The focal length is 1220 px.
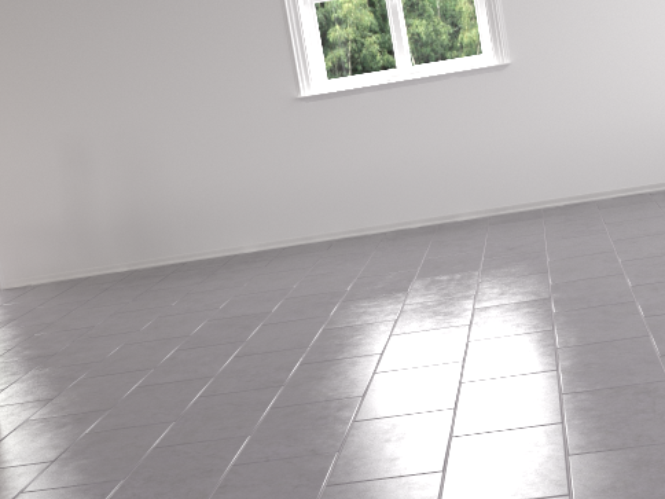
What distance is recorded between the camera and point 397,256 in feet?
20.4

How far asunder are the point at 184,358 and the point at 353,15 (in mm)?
3057

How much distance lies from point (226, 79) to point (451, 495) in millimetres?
4652

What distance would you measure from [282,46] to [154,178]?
1102mm

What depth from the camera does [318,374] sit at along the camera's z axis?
417 centimetres

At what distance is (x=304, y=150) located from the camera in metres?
7.13

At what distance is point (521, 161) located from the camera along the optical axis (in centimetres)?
695

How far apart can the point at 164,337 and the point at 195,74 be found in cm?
236

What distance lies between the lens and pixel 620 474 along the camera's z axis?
9.09 feet

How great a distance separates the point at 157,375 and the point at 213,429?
0.88 m

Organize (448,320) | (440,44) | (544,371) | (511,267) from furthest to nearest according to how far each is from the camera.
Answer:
(440,44)
(511,267)
(448,320)
(544,371)

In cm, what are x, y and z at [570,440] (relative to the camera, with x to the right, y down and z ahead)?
(60, 48, 306)

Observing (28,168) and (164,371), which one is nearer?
(164,371)

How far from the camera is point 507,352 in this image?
13.1ft

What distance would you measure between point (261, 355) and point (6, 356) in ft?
4.73

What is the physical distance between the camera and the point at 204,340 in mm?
5049

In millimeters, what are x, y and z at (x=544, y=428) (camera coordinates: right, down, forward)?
(558, 469, 3188)

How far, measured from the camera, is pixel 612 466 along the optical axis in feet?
9.29

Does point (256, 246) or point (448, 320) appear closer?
point (448, 320)

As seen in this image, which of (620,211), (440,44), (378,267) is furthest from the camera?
(440,44)

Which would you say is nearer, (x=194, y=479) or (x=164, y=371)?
(x=194, y=479)

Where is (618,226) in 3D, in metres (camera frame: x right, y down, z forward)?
(1.42, -0.12, 5.95)

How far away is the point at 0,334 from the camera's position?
6020 mm
